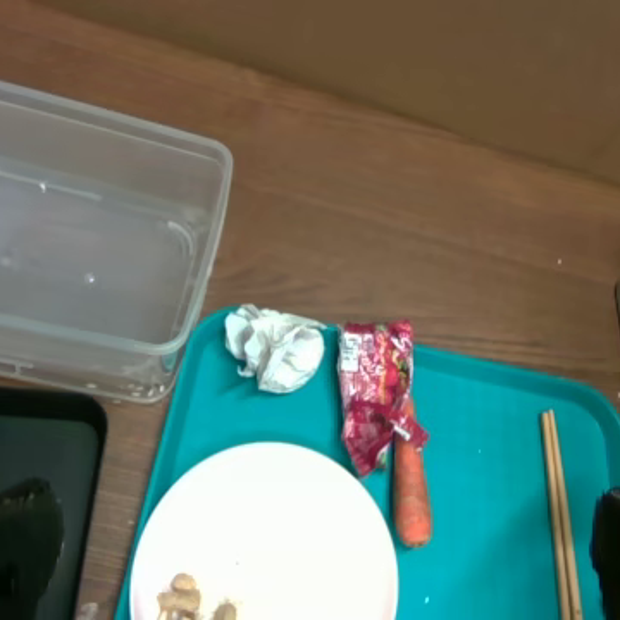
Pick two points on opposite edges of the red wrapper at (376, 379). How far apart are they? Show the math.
Actual size ≈ 10.5 cm
Opposite edges: (368, 324), (387, 449)
Apparent size = √((387 − 368)² + (449 − 324)²) = 126 px
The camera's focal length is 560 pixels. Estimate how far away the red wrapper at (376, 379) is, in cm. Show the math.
Distance = focal length × actual size ÷ apparent size = 560 × 10.5 ÷ 126 = 46.7 cm
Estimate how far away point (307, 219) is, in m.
0.56
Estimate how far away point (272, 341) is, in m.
0.44
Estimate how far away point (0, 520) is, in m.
0.08
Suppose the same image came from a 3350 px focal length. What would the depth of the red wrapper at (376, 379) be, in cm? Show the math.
Distance = focal length × actual size ÷ apparent size = 3350 × 10.5 ÷ 126 = 279.2 cm
